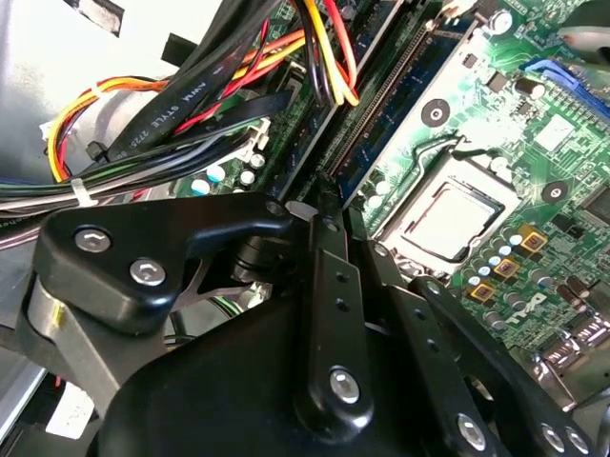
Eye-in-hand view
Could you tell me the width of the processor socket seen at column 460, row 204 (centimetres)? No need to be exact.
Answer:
5 centimetres
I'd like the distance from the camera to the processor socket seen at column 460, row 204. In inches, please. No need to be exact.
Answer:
7 inches
